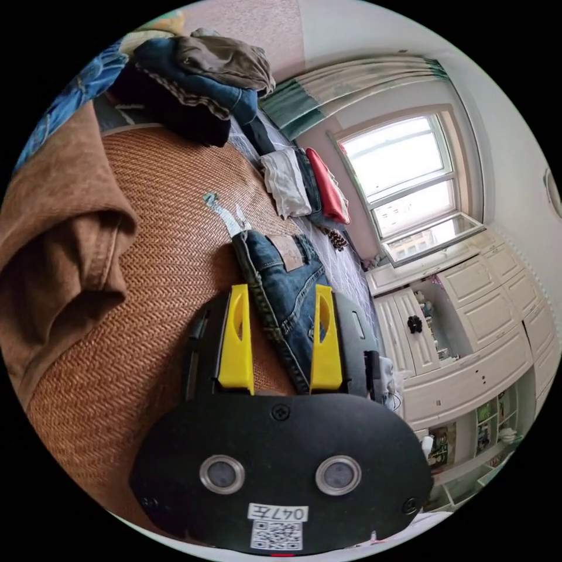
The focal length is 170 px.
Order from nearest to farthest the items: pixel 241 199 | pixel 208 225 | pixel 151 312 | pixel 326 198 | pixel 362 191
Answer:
pixel 151 312 < pixel 208 225 < pixel 241 199 < pixel 326 198 < pixel 362 191

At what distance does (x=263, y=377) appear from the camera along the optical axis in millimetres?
230

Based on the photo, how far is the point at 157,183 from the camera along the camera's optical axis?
0.540 feet

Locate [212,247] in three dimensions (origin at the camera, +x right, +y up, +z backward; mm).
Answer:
(-104, 57, -231)

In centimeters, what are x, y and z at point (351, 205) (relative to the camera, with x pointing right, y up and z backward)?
(114.0, 133.4, -241.1)

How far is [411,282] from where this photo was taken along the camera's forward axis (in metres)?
2.28

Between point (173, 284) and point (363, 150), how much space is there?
3.26 m

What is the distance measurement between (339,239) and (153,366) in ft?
4.59

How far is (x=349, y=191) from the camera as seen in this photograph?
89.40 inches

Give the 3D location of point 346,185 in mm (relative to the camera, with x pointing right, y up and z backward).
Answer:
(1009, 1570, -2209)

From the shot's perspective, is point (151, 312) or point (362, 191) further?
point (362, 191)

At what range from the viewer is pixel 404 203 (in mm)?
2496

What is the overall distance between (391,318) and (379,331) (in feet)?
0.94

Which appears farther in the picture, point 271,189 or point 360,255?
point 360,255

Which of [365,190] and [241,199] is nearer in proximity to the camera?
[241,199]

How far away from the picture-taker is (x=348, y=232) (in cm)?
275.6

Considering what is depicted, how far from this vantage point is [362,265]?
312.0 cm

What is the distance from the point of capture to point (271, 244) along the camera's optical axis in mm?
288

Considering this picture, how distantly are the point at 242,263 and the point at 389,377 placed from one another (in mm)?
1551

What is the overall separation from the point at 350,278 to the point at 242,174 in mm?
1570

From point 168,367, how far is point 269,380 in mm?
160

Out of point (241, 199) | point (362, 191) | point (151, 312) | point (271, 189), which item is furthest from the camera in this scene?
point (362, 191)

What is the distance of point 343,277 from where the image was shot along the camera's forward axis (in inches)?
53.63
